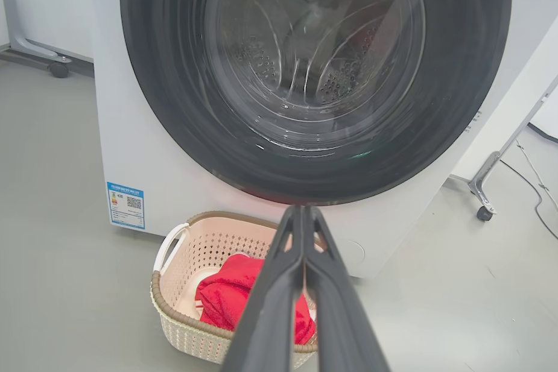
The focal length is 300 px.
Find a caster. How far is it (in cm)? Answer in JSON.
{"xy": [484, 214], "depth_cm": 104.5}
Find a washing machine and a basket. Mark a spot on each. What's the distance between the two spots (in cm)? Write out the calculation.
Washing machine: at (297, 64), depth: about 42.0 cm
Basket: at (219, 234), depth: about 51.0 cm
Gap across the image: about 29.9 cm
Depth gap = 51.0 - 42.0 = 9.0 cm
Total distance = sqrt(gap across the image^2 + depth gap^2) = sqrt(29.9^2 + 9.0^2) = 31.2 cm
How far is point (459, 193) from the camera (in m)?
1.151
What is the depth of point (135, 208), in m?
0.514
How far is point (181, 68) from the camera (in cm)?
36.7
